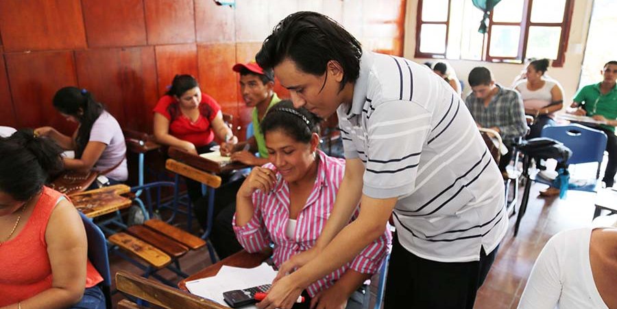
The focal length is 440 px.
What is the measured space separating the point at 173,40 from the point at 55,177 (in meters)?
1.72

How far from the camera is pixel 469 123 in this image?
1.10 meters

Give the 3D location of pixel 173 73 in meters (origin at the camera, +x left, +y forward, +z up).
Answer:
(1.20, 3.87, 0.71)

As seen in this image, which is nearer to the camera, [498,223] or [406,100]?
[406,100]

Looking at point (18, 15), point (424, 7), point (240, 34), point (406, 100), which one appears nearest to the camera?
point (406, 100)

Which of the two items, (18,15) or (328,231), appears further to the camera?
(18,15)

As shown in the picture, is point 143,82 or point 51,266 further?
point 143,82

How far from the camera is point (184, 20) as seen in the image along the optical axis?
152 inches

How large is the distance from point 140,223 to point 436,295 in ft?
6.52

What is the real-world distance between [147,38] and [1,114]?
1237 mm

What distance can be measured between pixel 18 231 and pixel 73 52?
2.20 meters

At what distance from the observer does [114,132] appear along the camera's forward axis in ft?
9.64

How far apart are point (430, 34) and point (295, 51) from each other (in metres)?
7.01

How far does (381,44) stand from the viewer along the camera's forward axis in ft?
22.8

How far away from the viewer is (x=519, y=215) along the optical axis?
3.35 meters

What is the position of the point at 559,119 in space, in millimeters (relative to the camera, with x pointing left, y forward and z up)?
(-2883, 5012, 397)

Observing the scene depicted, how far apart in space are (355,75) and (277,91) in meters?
4.14

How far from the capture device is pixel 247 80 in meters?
2.87

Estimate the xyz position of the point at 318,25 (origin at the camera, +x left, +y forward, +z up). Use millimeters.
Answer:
(-21, 935, 277)

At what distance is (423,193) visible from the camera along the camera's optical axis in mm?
1088

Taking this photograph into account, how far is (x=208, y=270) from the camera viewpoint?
1.43 m

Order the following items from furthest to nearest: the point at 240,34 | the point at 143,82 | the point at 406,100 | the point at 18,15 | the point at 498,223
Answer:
1. the point at 240,34
2. the point at 143,82
3. the point at 18,15
4. the point at 498,223
5. the point at 406,100

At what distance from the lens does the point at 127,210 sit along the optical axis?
346cm
